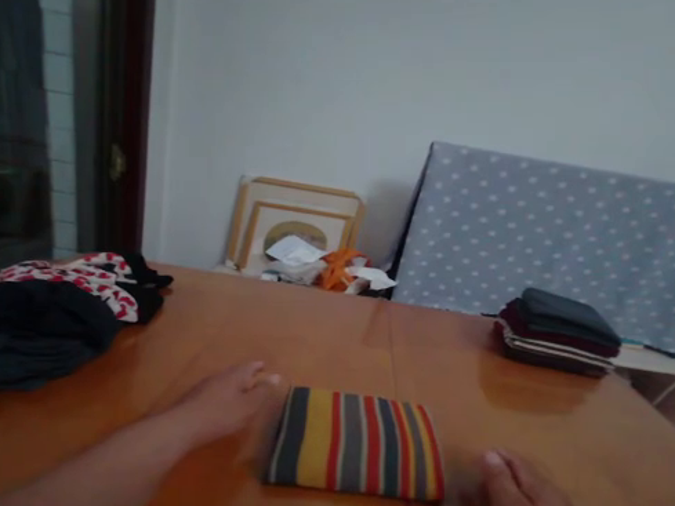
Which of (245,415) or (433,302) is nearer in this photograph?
(245,415)

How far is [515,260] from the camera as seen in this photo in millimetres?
1558

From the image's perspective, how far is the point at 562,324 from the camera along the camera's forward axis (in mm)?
756

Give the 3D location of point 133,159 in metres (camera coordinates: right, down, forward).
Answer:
(-0.657, -0.386, 1.473)

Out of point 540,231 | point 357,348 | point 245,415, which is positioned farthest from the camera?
point 540,231

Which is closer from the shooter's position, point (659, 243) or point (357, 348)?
point (357, 348)

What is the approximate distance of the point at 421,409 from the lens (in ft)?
1.67

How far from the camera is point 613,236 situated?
60.80 inches

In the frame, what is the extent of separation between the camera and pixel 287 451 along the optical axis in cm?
41.3

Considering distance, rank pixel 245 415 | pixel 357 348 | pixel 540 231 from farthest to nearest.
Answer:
pixel 540 231 → pixel 357 348 → pixel 245 415

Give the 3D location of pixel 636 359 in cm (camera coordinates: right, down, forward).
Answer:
(115.9, 55.6, 165.3)

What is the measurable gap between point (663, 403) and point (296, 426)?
189.5 cm

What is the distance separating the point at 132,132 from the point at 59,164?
1.075 ft

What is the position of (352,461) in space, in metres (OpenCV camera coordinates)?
(0.015, 0.277, 0.407)

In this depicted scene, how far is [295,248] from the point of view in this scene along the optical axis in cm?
169.7

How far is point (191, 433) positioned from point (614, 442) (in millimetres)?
567

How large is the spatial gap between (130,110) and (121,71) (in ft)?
0.42

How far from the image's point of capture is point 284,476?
389 millimetres

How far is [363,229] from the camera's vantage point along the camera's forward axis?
66.74 inches

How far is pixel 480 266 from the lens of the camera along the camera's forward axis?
1.59 metres

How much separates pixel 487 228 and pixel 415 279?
1.102 feet

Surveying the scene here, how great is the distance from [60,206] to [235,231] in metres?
0.62
